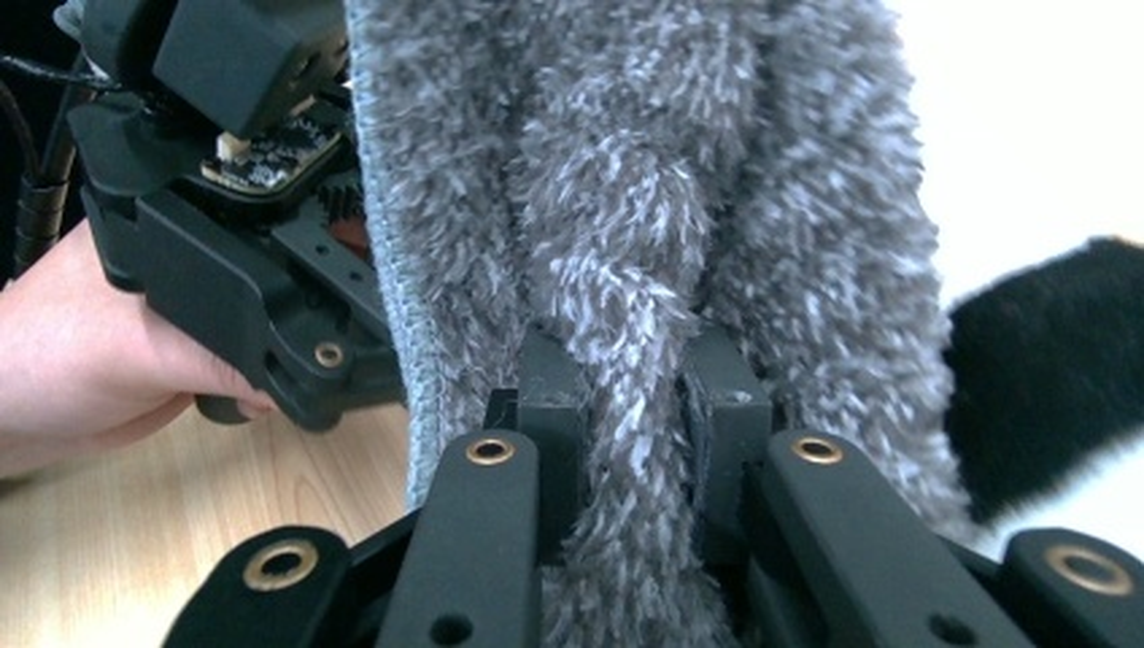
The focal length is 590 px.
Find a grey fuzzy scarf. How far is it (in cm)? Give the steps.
Pixel: (648, 203)
Edge pixels: (394, 343), (935, 271)
Apparent span = √((935 - 394)² + (343 - 271)²) = 546 px
Real span ≈ 8.1 cm
Depth = focal length × real span / apparent span = 590 × 8.1 / 546 = 8.8 cm
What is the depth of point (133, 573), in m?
0.224
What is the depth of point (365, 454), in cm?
23.2
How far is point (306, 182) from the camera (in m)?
0.135
